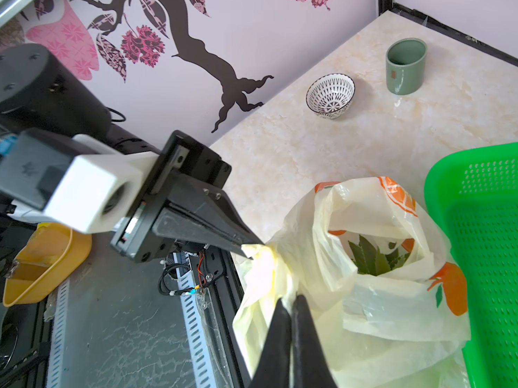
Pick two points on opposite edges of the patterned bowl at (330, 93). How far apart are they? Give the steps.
Real size ~ 10.3 cm
Edge pixels: (311, 85), (349, 103)
Size in pixels = sqrt((349 - 311)**2 + (103 - 85)**2) = 42 px
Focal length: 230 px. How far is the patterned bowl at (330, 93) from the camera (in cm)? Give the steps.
Distance from the camera = focal length * real size / size in pixels = 230 * 10.3 / 42 = 56.4 cm
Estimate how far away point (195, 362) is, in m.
0.443
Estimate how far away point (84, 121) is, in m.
0.186
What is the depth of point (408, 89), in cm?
52.7
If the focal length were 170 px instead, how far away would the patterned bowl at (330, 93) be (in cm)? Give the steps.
Distance from the camera = focal length * real size / size in pixels = 170 * 10.3 / 42 = 41.7 cm
